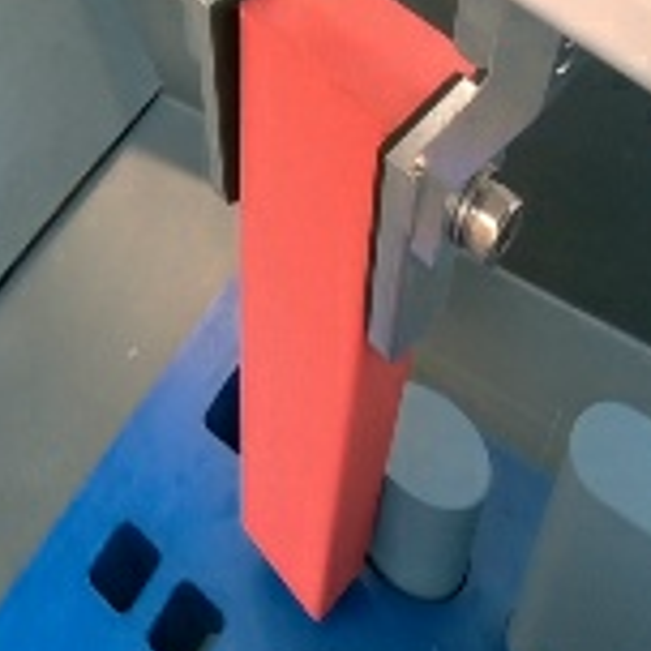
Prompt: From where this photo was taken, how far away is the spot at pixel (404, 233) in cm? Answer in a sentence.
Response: The distance between the lens and the spot at pixel (404, 233) is 12.0 centimeters.

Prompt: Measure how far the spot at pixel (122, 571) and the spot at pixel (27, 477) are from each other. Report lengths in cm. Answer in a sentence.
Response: The spot at pixel (122, 571) and the spot at pixel (27, 477) are 9.1 centimeters apart.

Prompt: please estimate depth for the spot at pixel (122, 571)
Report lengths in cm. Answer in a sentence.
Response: Measured from the camera, the spot at pixel (122, 571) is 27.0 centimeters away.

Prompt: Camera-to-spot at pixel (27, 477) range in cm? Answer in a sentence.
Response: The camera's distance to the spot at pixel (27, 477) comes out to 32.9 centimeters.

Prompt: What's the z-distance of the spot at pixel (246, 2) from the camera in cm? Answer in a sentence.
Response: Measured from the camera, the spot at pixel (246, 2) is 13.0 centimeters away.

